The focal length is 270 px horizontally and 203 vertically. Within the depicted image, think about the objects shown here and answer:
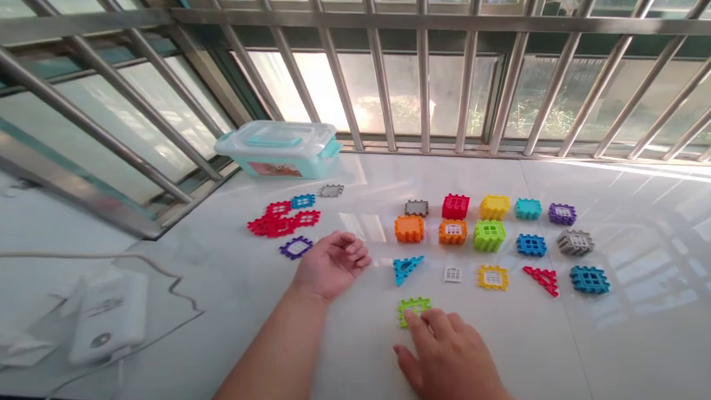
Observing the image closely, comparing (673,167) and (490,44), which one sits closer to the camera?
(490,44)

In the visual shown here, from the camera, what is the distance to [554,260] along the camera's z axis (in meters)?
0.441

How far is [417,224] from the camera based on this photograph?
0.522 m

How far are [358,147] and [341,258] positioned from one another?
1.484 ft

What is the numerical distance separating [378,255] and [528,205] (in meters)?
0.338

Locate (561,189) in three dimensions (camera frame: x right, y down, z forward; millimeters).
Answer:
(675, -39, 744)

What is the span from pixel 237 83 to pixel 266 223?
502 millimetres

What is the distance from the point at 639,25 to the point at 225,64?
2.991 feet

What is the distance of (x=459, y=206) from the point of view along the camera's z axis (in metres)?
0.525

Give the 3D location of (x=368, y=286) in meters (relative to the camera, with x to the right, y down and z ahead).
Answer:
(0.029, 0.192, 0.495)

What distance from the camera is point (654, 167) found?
1.860ft

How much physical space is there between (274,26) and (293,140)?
0.303 m

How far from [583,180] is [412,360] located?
30.88 inches

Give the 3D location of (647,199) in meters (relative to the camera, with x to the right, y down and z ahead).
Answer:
(0.995, 0.014, 0.685)

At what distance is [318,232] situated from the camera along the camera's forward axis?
2.057 feet

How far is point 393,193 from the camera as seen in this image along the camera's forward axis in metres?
0.643

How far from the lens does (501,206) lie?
1.623 ft

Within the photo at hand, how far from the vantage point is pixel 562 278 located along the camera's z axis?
41.0 cm

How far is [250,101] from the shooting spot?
2.781ft
